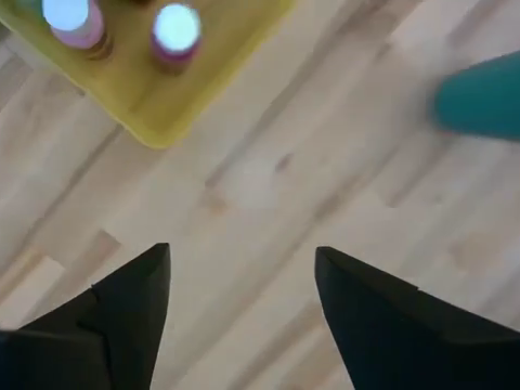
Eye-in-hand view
What is the forward (approach-axis) distance from the jaw tips to the pink-banded paint bottle @ x=177, y=30, in centimetres? Return JSON. Answer: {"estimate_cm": 13.7}
In the wrist cam, what up/down offset separates the end effector's pointing axis from the pink-banded paint bottle @ x=177, y=30, in centimetres? Return JSON. Positive means down. Answer: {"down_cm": -7.8}
Which side of the fingers is the pink-banded paint bottle @ x=177, y=30 on, and how far over, in centimetres? Return JSON. Positive means left. Answer: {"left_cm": 3.2}
